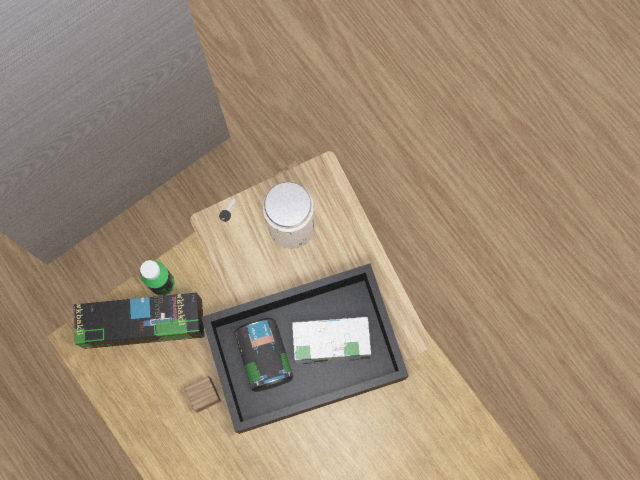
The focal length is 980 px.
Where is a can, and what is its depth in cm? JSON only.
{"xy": [263, 354], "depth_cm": 163.1}
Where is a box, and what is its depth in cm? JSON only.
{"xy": [331, 340], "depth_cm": 163.3}
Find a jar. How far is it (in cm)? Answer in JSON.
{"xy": [289, 215], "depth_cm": 160.6}
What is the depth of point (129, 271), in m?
2.446
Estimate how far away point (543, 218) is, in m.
2.459
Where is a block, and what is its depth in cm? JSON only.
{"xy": [202, 394], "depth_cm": 165.0}
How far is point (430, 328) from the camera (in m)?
2.400
